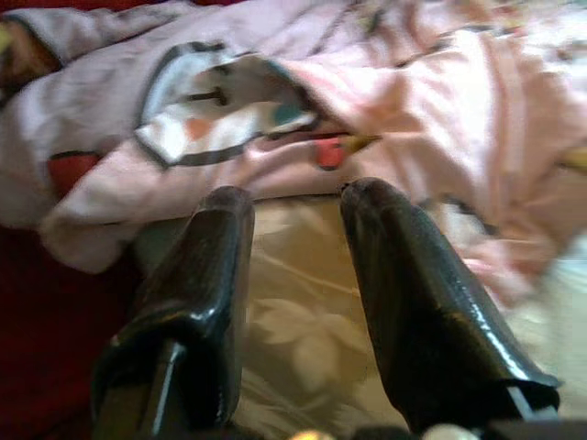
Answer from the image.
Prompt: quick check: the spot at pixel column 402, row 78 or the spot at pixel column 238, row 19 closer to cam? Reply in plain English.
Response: The spot at pixel column 402, row 78 is the nearer one.

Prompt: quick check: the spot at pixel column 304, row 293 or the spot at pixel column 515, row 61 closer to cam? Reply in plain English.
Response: The spot at pixel column 304, row 293 is the nearer one.

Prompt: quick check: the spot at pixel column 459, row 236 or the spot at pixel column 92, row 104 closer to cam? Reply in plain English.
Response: The spot at pixel column 459, row 236 is the nearer one.

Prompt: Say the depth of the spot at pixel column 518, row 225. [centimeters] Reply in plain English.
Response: The camera is 28.3 cm from the spot at pixel column 518, row 225.

